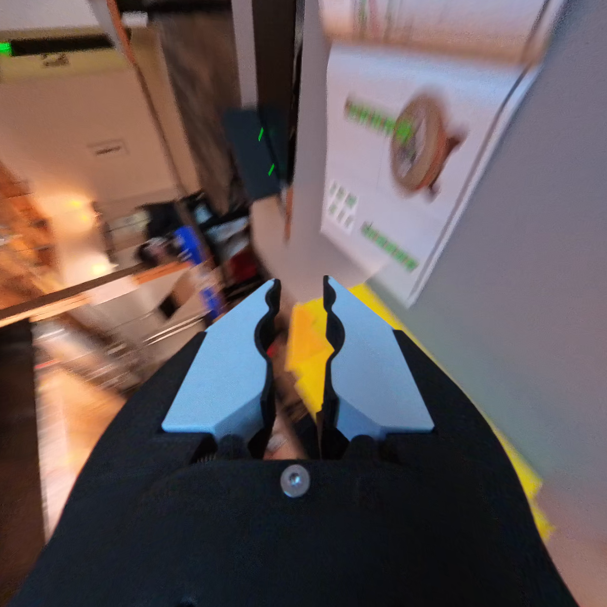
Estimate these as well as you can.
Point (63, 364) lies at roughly 13.2 feet from the camera.
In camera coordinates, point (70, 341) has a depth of 12.2 feet.
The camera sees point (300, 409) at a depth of 9.7 feet.
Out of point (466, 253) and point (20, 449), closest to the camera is point (466, 253).
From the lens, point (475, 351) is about 0.8 feet away.
